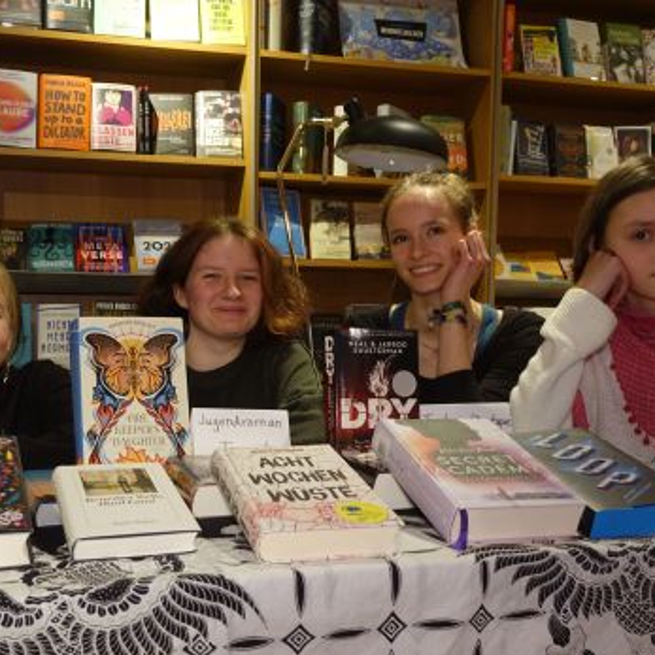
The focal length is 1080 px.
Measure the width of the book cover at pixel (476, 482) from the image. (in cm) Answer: Somewhere near 11.5 centimeters.
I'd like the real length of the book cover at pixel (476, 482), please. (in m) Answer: Roughly 0.203 meters.
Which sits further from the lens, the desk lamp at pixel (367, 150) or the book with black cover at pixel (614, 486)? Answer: The desk lamp is deeper.
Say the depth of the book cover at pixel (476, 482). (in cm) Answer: That's 97.5 centimeters.
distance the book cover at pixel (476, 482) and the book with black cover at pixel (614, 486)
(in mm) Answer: Approximately 134 millimeters.
